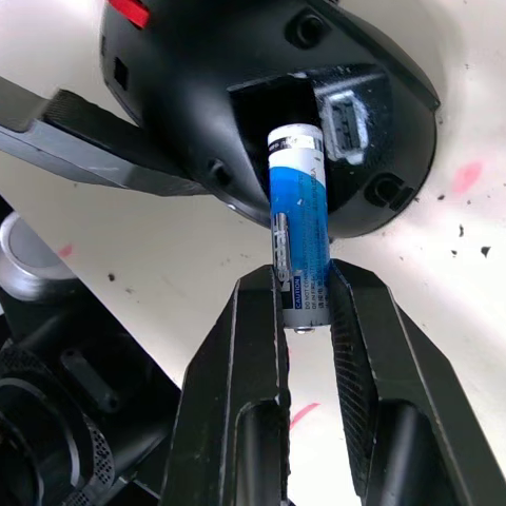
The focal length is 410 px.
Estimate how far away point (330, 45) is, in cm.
9.2
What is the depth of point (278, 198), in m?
0.10
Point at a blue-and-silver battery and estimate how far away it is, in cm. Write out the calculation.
Location: (298, 208)
Edges: (294, 124), (305, 330)
Apparent span = sqrt((305 - 294)**2 + (330 - 124)**2) = 206 px
Physical span ~ 4.8 cm
Depth = focal length * physical span / apparent span = 410 * 4.8 / 206 = 9.6 cm
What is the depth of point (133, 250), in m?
0.16
